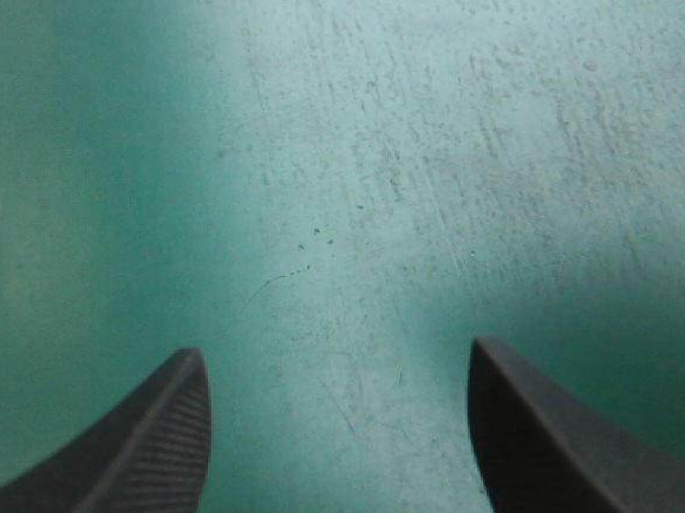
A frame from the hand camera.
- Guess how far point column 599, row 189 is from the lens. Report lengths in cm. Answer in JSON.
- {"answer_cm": 35.7}
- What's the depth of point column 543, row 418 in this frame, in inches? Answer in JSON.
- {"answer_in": 3.4}
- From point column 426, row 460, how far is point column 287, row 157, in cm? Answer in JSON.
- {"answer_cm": 18.9}
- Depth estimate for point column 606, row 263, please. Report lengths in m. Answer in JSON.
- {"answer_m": 0.336}
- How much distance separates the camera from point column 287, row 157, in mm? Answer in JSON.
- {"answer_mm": 357}
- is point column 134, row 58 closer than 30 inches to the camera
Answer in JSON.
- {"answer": true}
